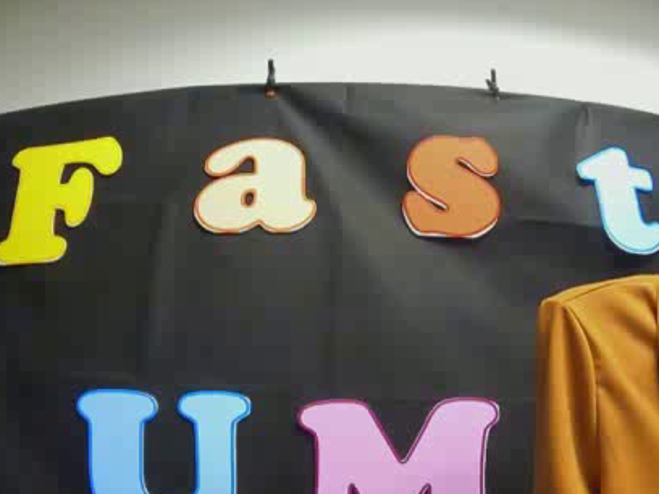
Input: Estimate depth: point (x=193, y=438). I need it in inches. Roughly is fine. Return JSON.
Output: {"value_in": 34}
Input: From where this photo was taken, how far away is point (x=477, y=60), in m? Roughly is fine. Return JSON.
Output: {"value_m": 1.25}
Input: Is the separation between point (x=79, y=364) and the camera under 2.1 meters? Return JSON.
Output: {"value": true}
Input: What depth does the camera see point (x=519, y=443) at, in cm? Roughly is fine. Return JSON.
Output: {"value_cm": 86}
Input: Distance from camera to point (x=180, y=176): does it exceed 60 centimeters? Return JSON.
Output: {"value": true}
